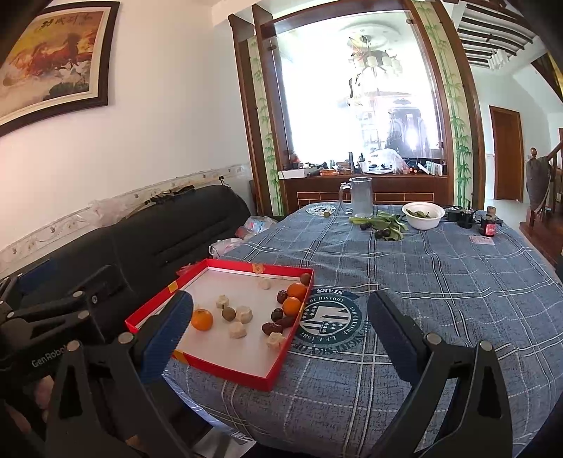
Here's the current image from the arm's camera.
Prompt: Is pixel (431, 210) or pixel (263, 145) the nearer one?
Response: Pixel (431, 210).

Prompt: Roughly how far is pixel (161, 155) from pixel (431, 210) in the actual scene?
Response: 151.5 centimetres.

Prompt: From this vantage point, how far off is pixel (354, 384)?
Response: 19.2 centimetres.

